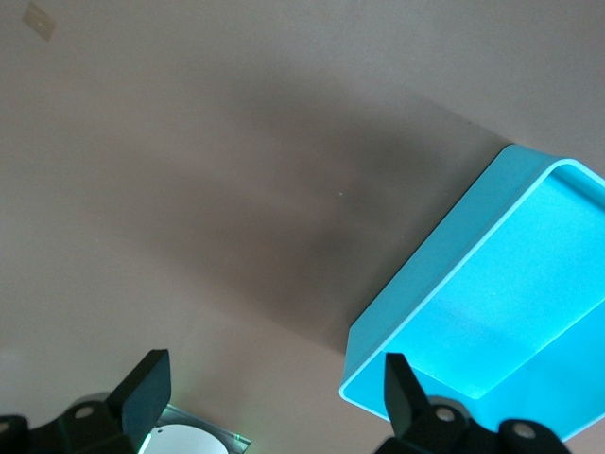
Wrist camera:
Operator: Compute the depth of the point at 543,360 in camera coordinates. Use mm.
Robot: 459 millimeters or so.
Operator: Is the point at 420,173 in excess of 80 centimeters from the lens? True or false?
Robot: false
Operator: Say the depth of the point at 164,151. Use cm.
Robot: That's 41.3 centimeters.
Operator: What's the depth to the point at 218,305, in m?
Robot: Close to 0.501 meters.
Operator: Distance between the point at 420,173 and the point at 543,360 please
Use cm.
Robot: Around 29.6 centimeters.
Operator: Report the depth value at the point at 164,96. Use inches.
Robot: Looks like 15.2 inches.
